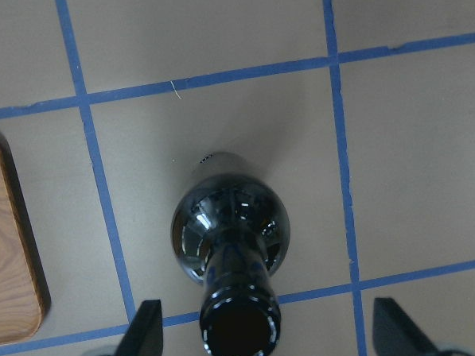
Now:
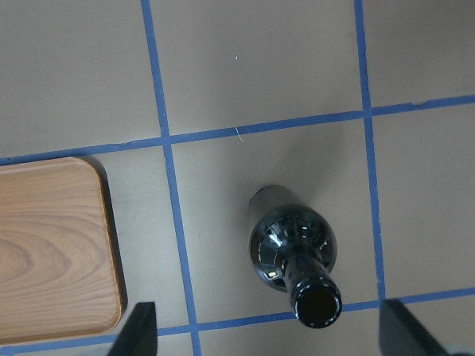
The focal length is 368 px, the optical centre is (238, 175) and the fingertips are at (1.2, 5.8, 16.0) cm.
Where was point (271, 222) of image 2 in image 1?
[201, 196]
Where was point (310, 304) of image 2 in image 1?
[231, 328]
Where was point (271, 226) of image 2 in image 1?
[200, 202]
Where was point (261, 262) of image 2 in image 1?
[186, 254]
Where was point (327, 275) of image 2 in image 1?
[264, 276]
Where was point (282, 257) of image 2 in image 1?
[209, 245]
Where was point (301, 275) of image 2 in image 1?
[223, 278]
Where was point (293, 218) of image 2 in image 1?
[230, 192]
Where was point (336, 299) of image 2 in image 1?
[271, 319]
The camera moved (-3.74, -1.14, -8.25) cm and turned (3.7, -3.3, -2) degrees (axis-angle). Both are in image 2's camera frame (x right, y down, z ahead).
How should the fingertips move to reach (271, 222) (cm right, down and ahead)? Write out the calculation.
Match in image 1: (201, 196)
Lens distortion: small
Corrected for the turn = (201, 196) rotated by (-3.7, 3.3, 2) degrees = (221, 219)
Shift in x = 221 - 271 = -50 px
Pixels from centre = 221 - 238 = -17 px
Depth = (focal length * move right - pixels from centre * move ahead) / shift = (368 * (-3.74) - (-17) * (-8.25)) / (-50) = (-1376.32 - 140.25) / (-50) = -1516.57 / (-50) = 30.3 cm
Right of the camera = (x - centre x) * depth / focal length = (271 - 238) * 30.3 / 368 = 2.7 cm
Down from the camera = (y - centre y) * depth / focal length = (222 - 175) * 30.3 / 368 = 3.9 cm
From the fingertips = (right, down, depth) - fingertips = (2.7, 3.9, 30.3) - (1.2, 5.8, 16.0) = (1.5, -1.9, 14.3) cm
Between the fingers? no
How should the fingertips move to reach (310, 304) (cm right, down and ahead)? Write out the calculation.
Match in image 1: (231, 328)
Lens distortion: small
Corrected for the turn = (231, 328) rotated by (-3.7, 3.3, 2) degrees = (246, 357)
Shift in x = 246 - 310 = -64 px
Pixels from centre = 246 - 238 = 8 px
Depth = (focal length * move right - pixels from centre * move ahead) / shift = (368 * (-3.74) - 8 * (-8.25)) / (-64) = (-1376.32 - (-66)) / (-64) = -1310.32 / (-64) = 20.5 cm
Right of the camera = (x - centre x) * depth / focal length = (310 - 238) * 20.5 / 368 = 4.0 cm
Down from the camera = (y - centre y) * depth / focal length = (304 - 175) * 20.5 / 368 = 7.2 cm
From the fingertips = (right, down, depth) - fingertips = (4.0, 7.2, 20.5) - (1.2, 5.8, 16.0) = (2.8, 1.4, 4.5) cm
Between the fingers? no
